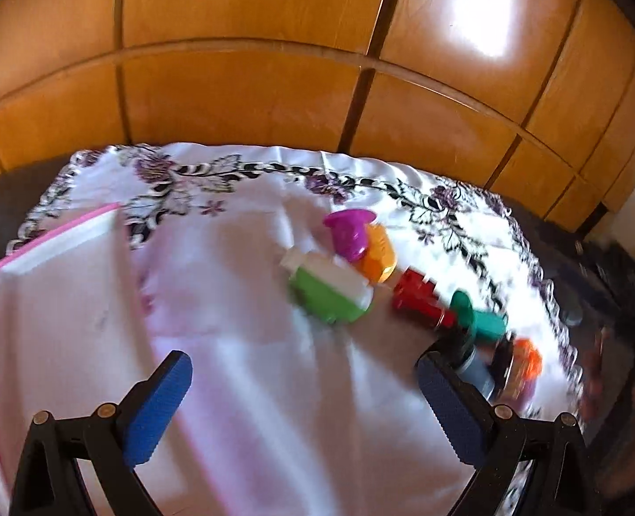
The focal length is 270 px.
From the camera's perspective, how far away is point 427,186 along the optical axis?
413 mm

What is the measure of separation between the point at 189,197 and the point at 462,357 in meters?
0.311

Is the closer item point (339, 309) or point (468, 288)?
point (339, 309)

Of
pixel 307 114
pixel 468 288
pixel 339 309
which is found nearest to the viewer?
pixel 339 309

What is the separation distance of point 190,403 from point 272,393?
61 mm

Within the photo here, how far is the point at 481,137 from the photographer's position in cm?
44.9

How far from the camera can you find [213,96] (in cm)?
33.8

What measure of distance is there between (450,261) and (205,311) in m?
0.288

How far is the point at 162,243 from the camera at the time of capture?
232 millimetres

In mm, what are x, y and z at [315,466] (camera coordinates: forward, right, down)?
(148, 1, 144)

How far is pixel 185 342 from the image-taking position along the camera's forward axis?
180 mm

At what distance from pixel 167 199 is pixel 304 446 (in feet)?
0.920

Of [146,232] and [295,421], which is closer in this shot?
[295,421]

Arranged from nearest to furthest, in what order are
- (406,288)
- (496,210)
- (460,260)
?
(406,288), (460,260), (496,210)

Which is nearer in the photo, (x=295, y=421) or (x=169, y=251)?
(x=295, y=421)

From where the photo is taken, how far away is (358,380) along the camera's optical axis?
19.9 cm

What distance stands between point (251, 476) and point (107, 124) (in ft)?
1.695

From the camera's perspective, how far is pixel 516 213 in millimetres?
483

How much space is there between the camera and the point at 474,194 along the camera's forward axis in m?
0.453

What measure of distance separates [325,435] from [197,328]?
12.6cm

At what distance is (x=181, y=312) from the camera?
0.639 feet

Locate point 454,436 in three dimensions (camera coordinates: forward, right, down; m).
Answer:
(0.068, 0.047, 0.058)

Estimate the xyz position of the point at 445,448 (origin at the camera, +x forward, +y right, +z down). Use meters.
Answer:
(0.172, 0.113, 0.161)
